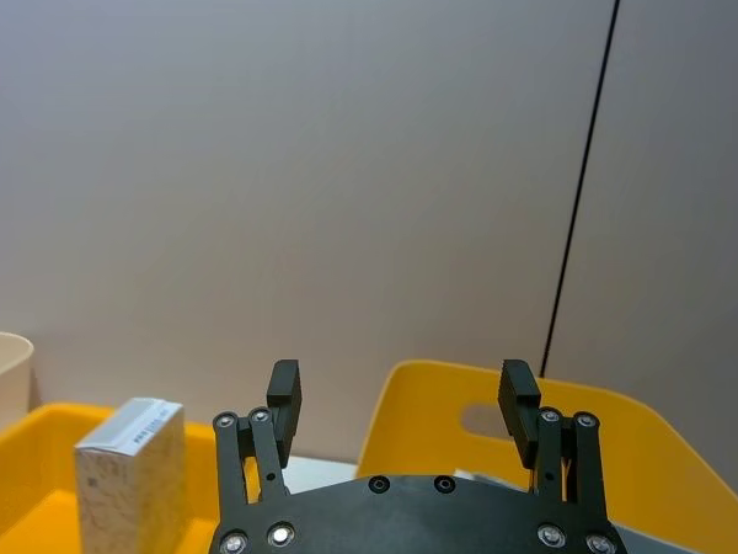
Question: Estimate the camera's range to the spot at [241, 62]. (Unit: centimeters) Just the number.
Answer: 38.3

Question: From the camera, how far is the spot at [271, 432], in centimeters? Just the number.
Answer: 14.4

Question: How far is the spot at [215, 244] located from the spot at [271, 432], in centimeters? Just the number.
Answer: 30.0

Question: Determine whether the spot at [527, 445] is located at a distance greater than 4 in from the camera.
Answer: yes

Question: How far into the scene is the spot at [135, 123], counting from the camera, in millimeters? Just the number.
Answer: 398

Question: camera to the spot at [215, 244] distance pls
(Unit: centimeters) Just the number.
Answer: 41.6

